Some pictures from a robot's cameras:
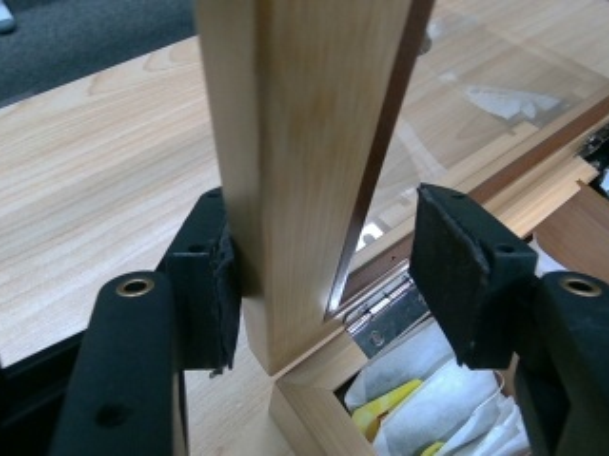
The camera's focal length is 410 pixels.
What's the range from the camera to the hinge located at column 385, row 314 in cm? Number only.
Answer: 13.6
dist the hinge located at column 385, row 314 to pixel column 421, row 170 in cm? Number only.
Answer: 15.4
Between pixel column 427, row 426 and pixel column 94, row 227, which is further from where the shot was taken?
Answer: pixel column 94, row 227
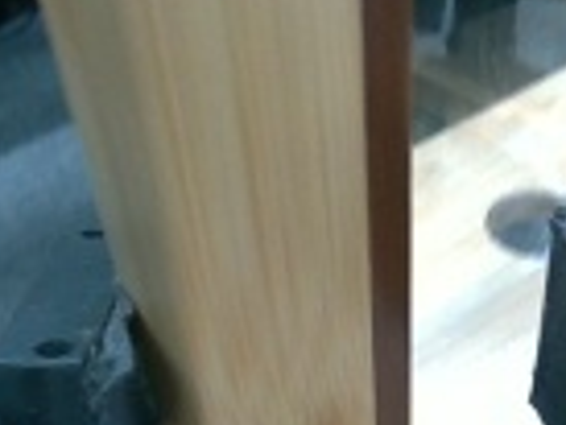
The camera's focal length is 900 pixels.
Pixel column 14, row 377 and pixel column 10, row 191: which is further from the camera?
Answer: pixel column 10, row 191
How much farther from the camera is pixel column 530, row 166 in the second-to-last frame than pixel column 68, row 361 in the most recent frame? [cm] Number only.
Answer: 8.9
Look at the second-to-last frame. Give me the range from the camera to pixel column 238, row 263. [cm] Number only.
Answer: 8.3
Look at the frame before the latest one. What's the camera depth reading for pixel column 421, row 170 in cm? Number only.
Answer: 26.6
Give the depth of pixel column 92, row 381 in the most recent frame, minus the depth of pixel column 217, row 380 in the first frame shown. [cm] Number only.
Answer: -11.2
